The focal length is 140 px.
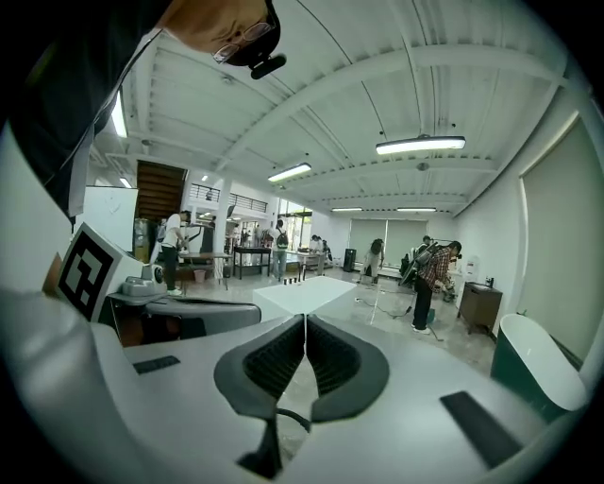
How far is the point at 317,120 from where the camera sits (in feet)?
5.35

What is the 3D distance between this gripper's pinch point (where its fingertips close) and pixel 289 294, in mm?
1630

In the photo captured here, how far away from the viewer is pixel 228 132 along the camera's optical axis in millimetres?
1892

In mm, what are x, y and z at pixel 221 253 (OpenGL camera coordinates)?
(-1948, -200, -3046)

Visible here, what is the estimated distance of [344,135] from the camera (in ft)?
6.12

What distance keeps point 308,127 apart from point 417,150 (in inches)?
72.28

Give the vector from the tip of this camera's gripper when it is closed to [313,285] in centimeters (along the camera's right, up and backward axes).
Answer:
(13.7, -54.6, -199.8)

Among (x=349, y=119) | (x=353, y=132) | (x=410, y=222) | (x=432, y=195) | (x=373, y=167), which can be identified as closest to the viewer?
(x=349, y=119)

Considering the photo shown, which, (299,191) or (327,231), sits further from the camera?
(327,231)

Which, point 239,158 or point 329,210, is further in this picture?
point 329,210

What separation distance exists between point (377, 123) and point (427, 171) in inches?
67.97

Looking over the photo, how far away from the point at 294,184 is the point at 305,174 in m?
0.47

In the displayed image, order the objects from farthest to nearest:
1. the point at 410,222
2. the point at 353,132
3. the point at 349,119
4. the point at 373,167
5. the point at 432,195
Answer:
1. the point at 410,222
2. the point at 432,195
3. the point at 373,167
4. the point at 353,132
5. the point at 349,119

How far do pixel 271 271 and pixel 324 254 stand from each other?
1826mm

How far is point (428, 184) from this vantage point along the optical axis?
2.70 meters

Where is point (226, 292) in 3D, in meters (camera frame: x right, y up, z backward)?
(-1.631, -0.977, -2.656)

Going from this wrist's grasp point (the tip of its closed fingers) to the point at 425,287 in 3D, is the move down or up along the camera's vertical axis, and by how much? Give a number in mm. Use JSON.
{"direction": "down", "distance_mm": 550}

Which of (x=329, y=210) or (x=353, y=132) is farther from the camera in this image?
(x=329, y=210)

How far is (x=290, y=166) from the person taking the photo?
3.05m

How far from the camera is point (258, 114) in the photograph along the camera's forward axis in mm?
1560

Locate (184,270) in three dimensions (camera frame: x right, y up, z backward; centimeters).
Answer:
(-283.3, -60.1, -275.1)

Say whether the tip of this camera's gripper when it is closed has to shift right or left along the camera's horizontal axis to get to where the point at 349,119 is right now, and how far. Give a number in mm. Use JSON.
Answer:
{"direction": "right", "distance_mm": 610}

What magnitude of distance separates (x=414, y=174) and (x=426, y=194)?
1266 mm

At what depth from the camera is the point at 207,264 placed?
339.6 centimetres

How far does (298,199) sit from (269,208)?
3.686ft

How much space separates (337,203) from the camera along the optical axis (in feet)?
16.51

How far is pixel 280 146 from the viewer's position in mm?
2337
